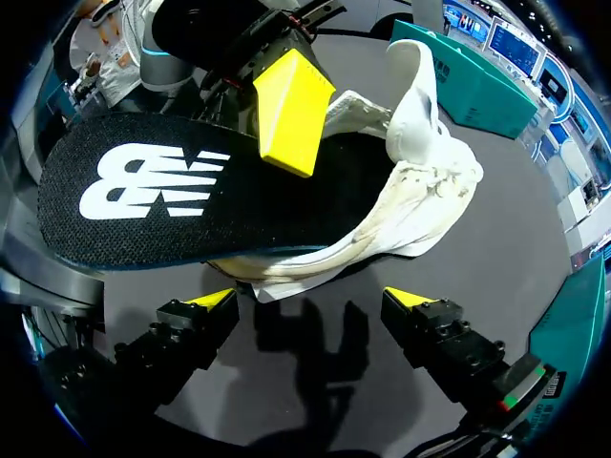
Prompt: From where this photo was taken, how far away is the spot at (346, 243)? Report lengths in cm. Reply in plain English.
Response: The spot at (346, 243) sits about 10.8 cm away.

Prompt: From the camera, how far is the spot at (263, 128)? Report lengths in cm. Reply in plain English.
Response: 6.6 cm or so.

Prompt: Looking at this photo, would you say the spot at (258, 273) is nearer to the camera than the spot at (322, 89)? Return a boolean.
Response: false

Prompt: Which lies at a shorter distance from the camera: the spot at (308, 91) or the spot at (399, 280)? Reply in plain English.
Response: The spot at (308, 91) sits closer.

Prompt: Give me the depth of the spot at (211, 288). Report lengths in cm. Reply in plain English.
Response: About 17.5 cm from the camera.

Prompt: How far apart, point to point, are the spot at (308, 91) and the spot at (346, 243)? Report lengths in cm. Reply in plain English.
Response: The distance is about 7.8 cm.

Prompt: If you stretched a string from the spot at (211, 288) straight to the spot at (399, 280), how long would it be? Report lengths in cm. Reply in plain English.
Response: Just about 18.5 cm.

